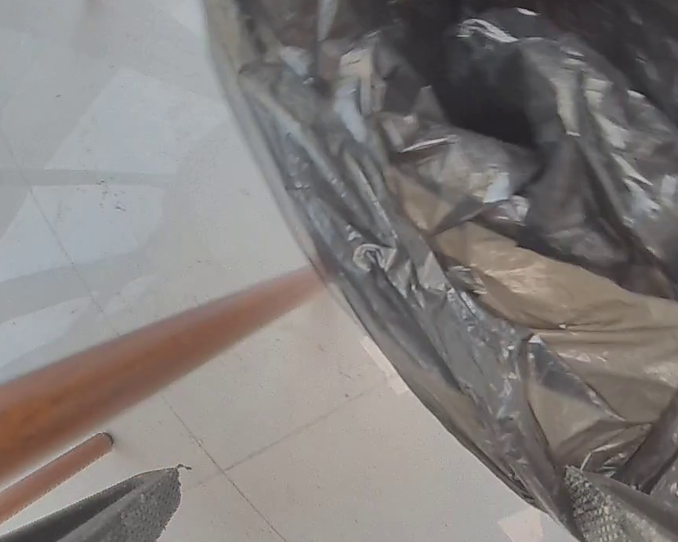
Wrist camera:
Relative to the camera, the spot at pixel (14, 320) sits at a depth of 47.2 cm.
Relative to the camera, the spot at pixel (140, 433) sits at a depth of 45.1 cm.
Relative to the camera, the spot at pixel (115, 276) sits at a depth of 41.6 cm.
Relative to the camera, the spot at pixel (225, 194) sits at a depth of 37.1 cm.
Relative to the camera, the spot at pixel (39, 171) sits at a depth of 41.7 cm.
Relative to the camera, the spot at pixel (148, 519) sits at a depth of 8.1 cm.
